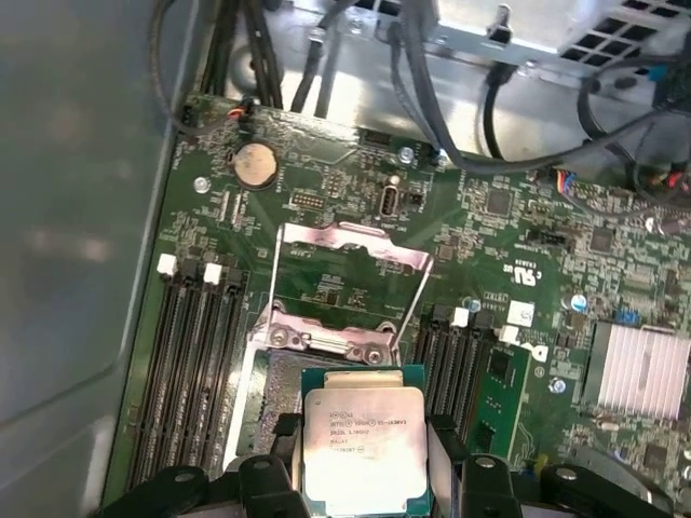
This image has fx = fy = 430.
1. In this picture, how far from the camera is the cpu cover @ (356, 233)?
approx. 21.1 centimeters
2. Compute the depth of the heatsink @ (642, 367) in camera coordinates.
approx. 21.1 centimeters
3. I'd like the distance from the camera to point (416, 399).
approx. 15.3 centimeters
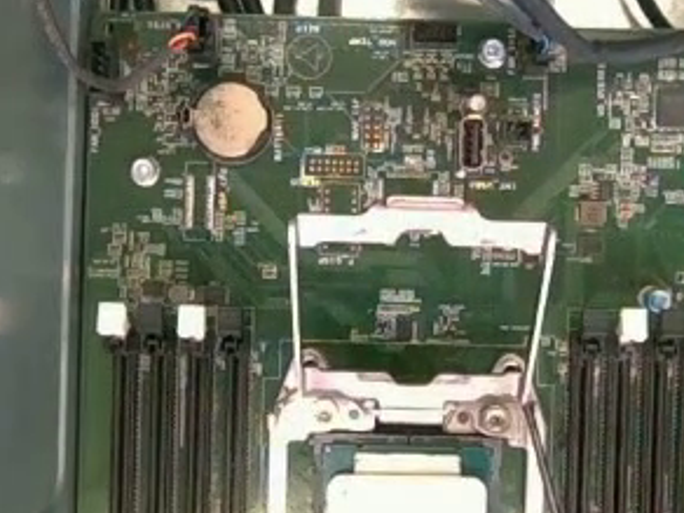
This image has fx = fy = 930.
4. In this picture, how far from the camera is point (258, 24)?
approx. 26.0 centimeters
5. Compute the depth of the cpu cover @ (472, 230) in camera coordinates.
approx. 25.4 centimeters
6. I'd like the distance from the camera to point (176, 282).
approx. 25.9 centimeters
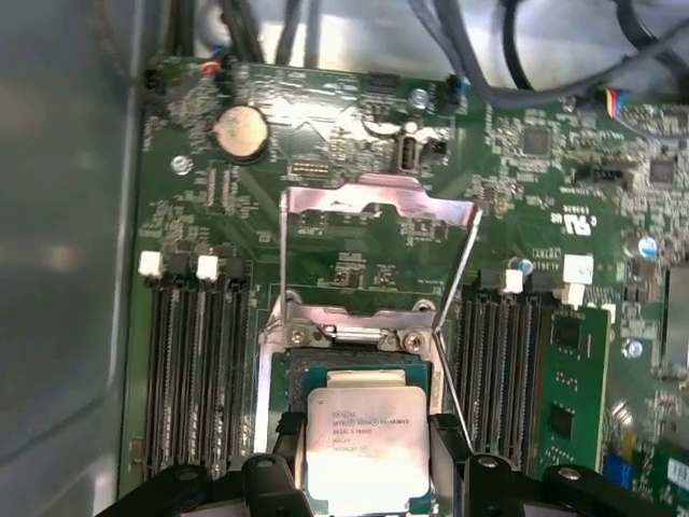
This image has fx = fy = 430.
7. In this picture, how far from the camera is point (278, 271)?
approx. 17.3 centimeters
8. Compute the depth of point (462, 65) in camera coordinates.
approx. 14.7 centimeters
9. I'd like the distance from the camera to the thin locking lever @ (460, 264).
approx. 17.7 centimeters
